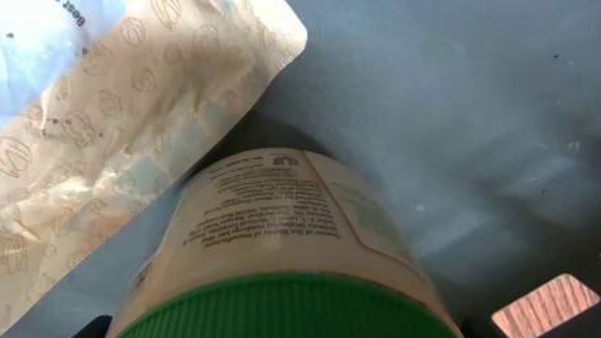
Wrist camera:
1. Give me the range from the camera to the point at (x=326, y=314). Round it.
6 cm
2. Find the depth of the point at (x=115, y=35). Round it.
8 cm
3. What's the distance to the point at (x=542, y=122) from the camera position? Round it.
14 cm
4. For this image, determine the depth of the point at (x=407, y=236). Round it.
15 cm
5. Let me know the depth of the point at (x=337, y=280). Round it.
6 cm
